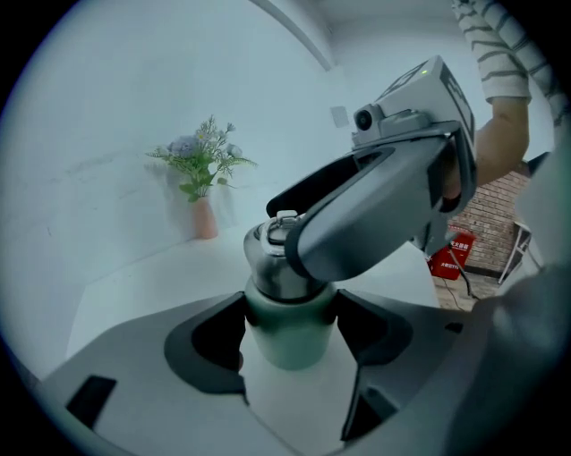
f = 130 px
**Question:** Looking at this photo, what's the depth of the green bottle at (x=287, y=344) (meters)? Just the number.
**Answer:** 0.09

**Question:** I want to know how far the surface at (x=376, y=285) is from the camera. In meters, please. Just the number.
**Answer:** 0.20

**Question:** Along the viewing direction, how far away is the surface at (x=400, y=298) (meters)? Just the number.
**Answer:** 0.16

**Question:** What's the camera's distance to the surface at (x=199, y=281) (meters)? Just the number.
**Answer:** 0.23

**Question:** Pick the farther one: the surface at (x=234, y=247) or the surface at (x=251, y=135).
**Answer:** surface at (x=251, y=135)

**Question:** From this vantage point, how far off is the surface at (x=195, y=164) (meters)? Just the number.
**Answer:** 0.27

